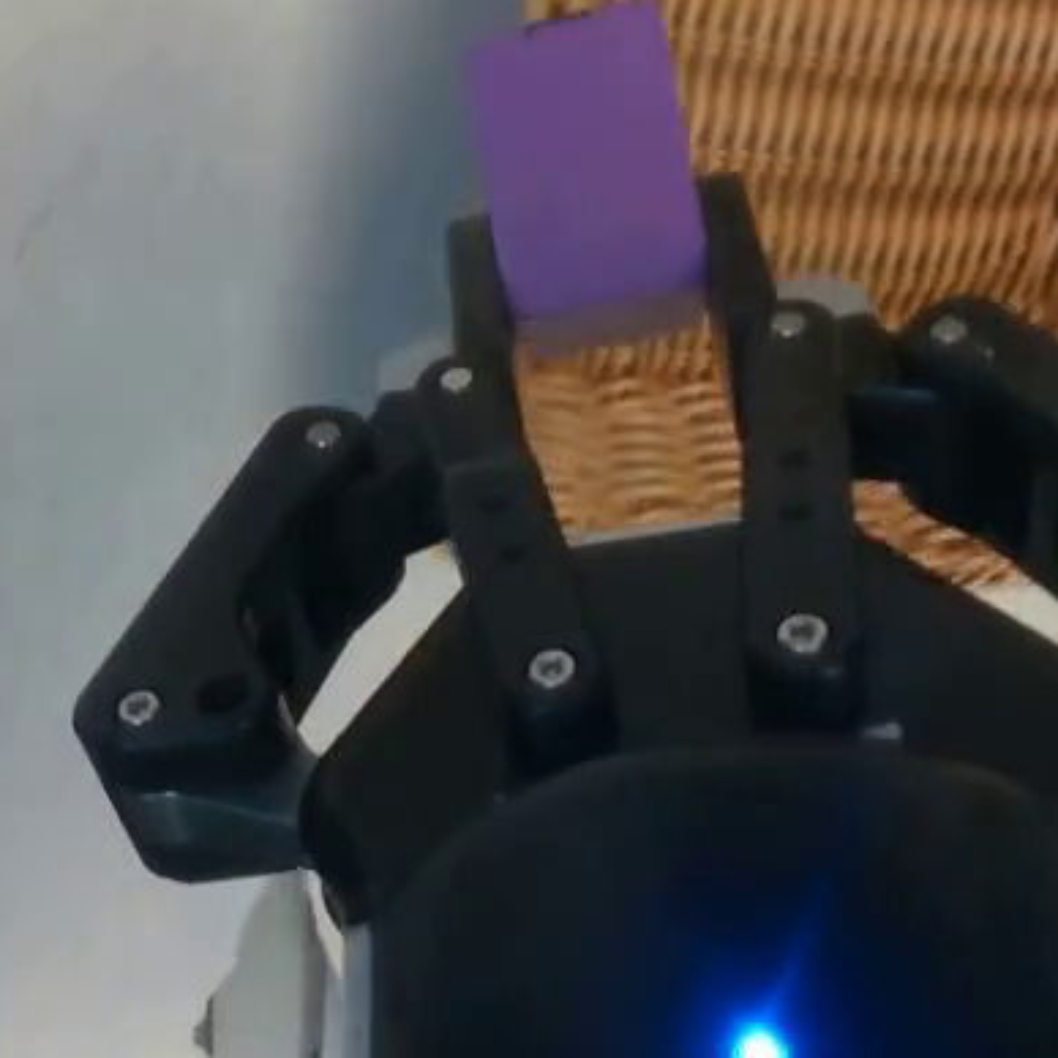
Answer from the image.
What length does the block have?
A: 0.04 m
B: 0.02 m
A
